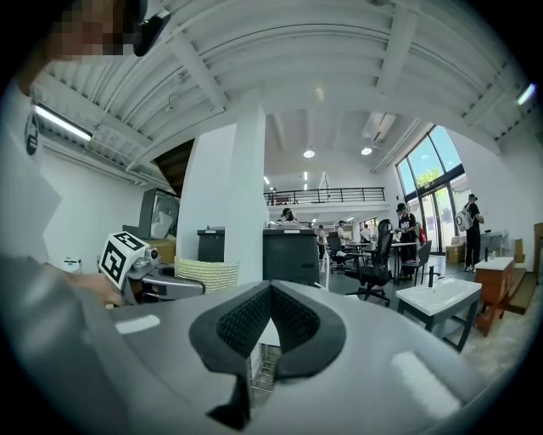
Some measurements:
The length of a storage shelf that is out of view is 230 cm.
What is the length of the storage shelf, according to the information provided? The storage shelf is stated to be 230 cm long.
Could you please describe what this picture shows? A wide-angle view shows black gripper fingers in the foreground of a bright, high-ceilinged workspace with white walls, desks, chairs, an upper level with a railing, and several people.
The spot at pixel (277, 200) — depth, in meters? 6.64
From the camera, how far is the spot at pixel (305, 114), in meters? 4.00
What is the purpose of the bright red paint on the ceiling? The ceiling is white rather than bright red.
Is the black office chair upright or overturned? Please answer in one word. Upright
